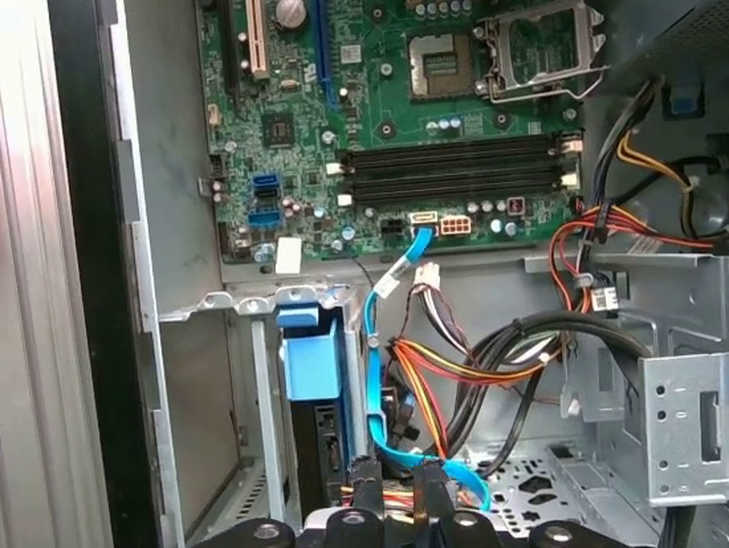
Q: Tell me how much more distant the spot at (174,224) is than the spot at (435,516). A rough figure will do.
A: 0.18 meters.
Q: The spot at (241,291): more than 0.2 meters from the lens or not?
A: Yes.
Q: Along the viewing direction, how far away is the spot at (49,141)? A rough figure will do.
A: 0.38 meters.
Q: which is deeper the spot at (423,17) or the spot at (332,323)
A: The spot at (423,17).
